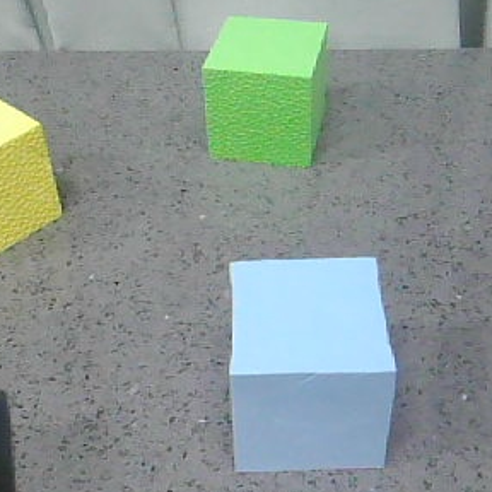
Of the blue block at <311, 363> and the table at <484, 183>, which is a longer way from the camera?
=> The table.
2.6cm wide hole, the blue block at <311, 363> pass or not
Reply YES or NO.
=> NO.
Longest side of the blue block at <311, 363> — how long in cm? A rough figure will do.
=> 8cm.
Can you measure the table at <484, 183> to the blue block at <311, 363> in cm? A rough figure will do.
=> 22cm.
